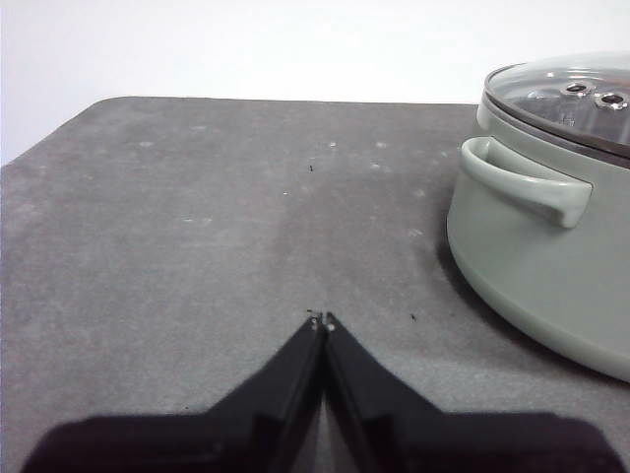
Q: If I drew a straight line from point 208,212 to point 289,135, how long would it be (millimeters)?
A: Close to 224 millimeters.
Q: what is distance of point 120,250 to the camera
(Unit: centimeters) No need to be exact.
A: Estimated at 36 centimeters.
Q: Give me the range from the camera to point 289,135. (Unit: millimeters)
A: It's roughly 603 millimeters from the lens.
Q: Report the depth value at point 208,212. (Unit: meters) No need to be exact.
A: Looks like 0.42 meters.
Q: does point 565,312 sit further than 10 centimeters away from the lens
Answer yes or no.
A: Yes
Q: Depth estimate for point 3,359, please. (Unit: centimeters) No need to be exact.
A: Looks like 27 centimeters.
